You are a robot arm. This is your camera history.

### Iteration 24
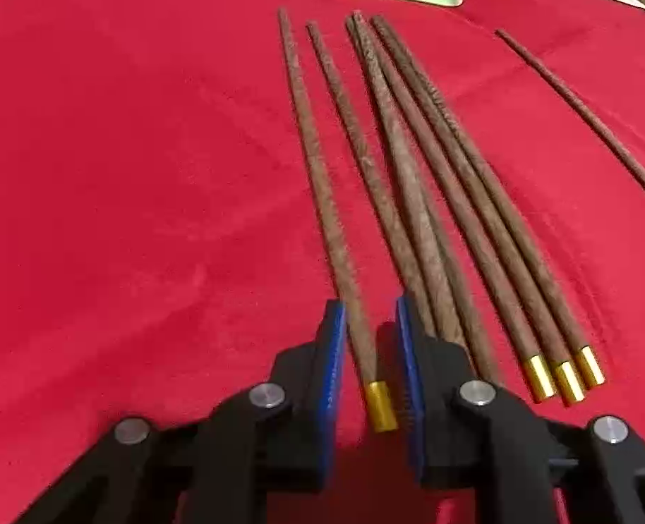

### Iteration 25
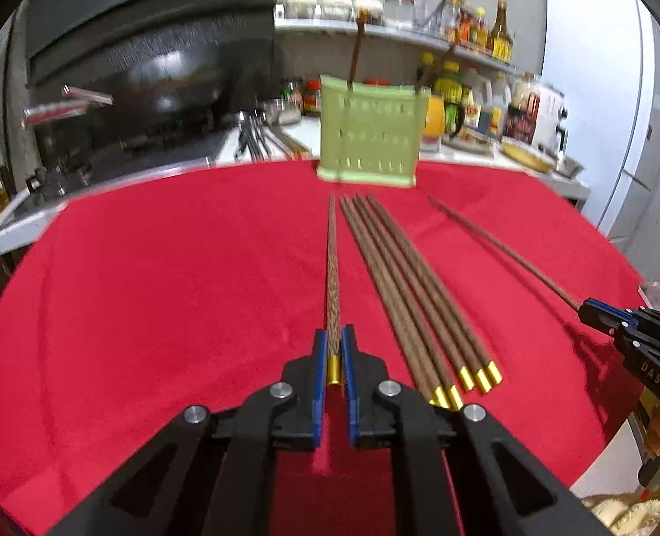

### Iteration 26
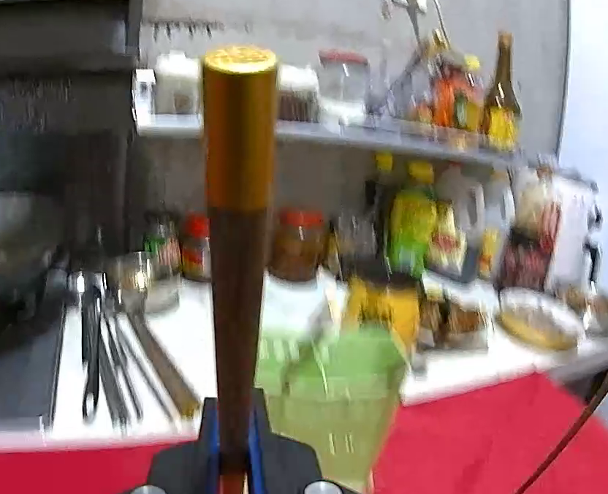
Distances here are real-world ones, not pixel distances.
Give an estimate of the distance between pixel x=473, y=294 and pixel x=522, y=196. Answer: 240 mm
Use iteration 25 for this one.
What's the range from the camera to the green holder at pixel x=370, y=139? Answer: 322 mm
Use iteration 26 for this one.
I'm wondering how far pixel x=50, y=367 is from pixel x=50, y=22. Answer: 528 mm
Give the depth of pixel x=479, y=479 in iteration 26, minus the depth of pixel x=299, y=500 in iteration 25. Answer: 307 mm
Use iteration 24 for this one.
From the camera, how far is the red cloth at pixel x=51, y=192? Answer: 155 mm
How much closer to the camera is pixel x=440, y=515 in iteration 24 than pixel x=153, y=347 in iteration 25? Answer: 45 mm
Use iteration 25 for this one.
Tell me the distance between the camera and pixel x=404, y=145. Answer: 326 mm
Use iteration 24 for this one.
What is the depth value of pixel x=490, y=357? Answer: 135 mm
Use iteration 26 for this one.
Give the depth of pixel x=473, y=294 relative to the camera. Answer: 924 mm
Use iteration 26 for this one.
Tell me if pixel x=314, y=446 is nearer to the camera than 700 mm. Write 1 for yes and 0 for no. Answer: 1
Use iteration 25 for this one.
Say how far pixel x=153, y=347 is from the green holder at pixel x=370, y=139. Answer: 326 mm
